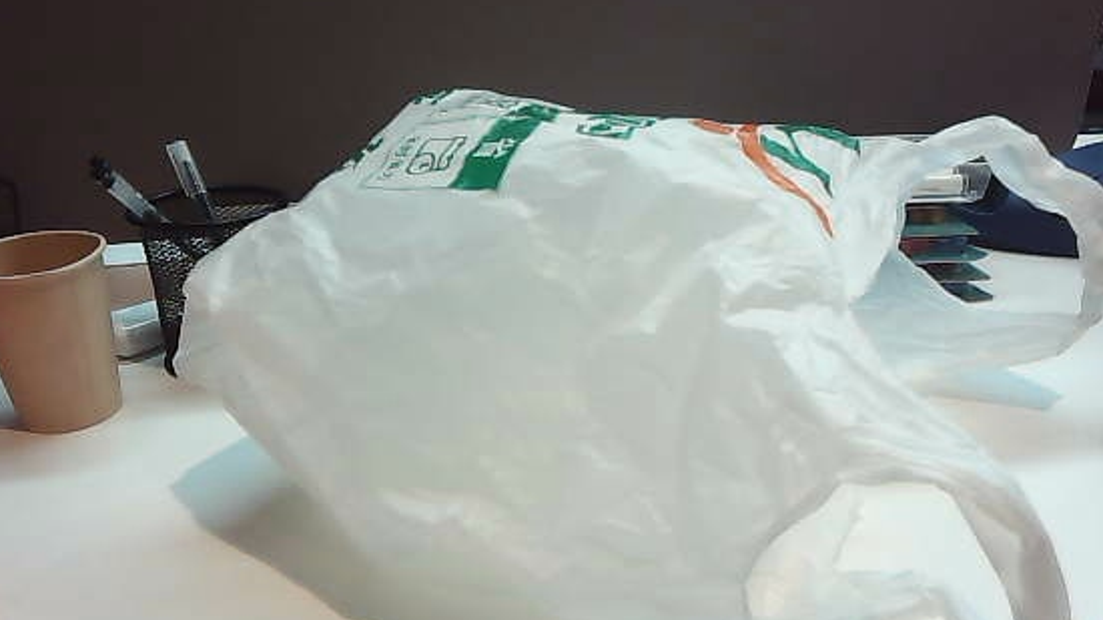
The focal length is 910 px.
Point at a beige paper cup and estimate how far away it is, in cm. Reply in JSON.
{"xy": [45, 330], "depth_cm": 46.7}
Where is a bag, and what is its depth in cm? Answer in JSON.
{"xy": [648, 362], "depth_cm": 30.0}
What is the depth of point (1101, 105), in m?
1.21
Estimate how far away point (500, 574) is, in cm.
32.3
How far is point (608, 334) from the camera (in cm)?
31.0
